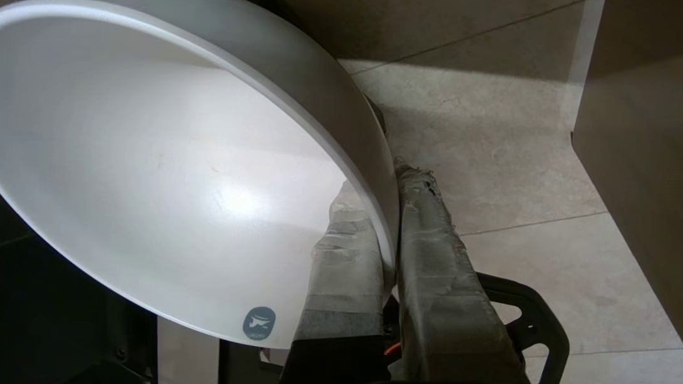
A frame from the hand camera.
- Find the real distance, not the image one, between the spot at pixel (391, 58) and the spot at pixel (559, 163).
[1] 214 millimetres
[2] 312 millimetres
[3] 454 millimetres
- 2
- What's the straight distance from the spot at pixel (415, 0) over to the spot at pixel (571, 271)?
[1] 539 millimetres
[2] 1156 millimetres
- 1
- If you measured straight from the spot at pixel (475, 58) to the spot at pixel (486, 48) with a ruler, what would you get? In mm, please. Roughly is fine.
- 20 millimetres
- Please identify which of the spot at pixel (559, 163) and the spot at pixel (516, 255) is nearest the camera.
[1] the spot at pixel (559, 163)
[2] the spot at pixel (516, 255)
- 1
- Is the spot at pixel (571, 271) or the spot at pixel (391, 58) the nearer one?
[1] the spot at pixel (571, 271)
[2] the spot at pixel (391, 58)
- 2
